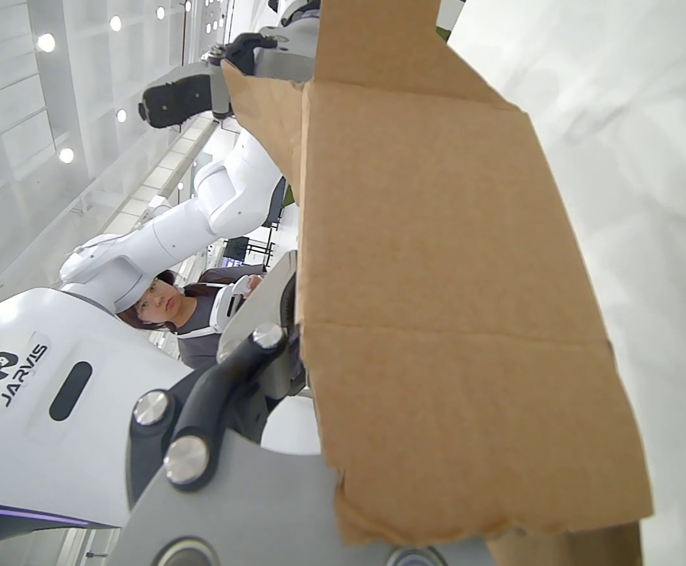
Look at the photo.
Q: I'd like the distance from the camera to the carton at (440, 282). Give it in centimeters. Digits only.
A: 7
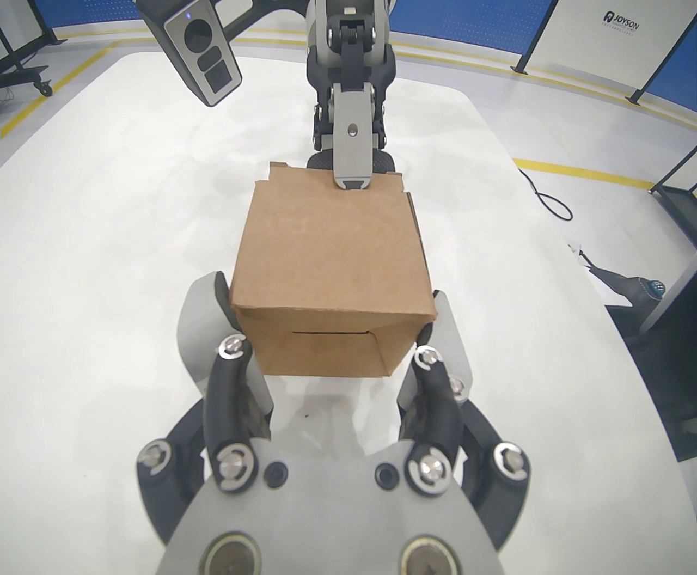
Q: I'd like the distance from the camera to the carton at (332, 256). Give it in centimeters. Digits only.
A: 11
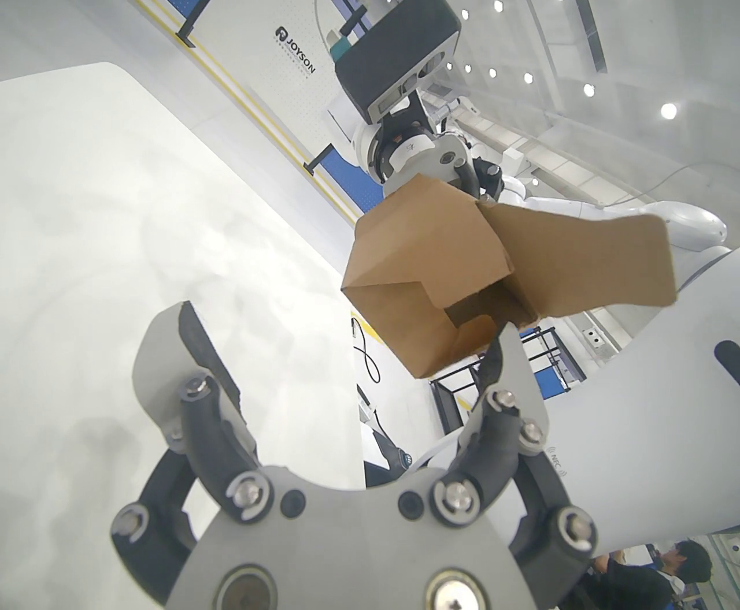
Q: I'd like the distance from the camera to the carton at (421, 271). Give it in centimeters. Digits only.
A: 13
